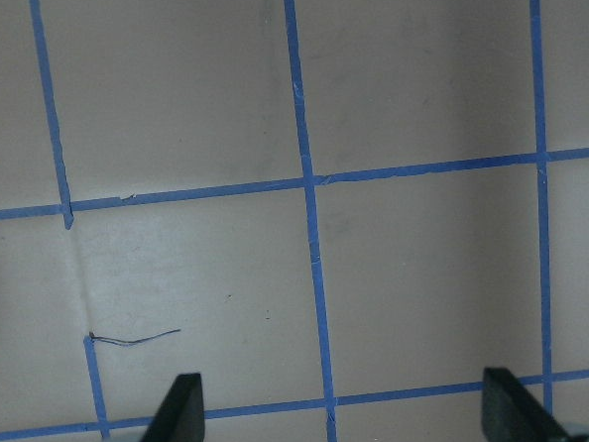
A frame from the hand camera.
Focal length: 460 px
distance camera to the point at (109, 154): 46.6 cm
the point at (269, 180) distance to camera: 46.9 cm
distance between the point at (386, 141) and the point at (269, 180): 12.5 cm
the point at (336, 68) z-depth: 45.2 cm
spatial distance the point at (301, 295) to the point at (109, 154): 24.3 cm
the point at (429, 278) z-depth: 48.3 cm
